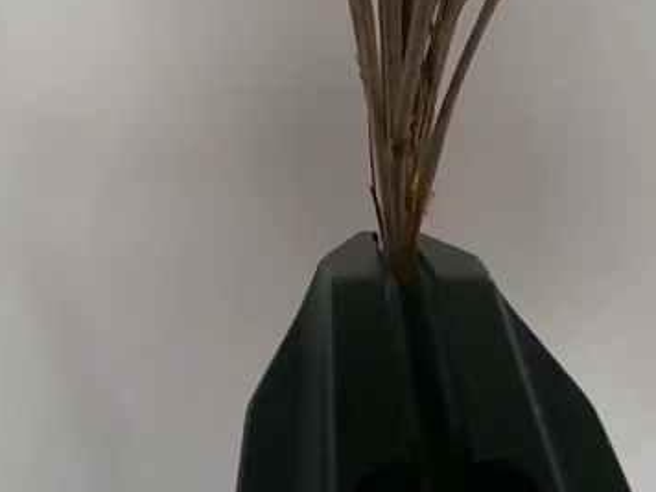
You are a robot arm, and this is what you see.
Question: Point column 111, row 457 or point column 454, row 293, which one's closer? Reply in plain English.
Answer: Going with point column 454, row 293.

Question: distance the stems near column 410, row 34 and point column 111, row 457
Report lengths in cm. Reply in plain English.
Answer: Best guess: 14.1 cm.

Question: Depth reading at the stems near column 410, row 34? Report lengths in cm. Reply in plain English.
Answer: Estimated at 8.1 cm.

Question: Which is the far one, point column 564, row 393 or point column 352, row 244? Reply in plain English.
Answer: It would be point column 352, row 244.

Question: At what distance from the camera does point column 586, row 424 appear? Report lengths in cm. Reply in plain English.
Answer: Its depth is about 6.9 cm.

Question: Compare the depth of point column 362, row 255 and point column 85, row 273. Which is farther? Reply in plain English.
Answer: Point column 85, row 273 lies farther out.

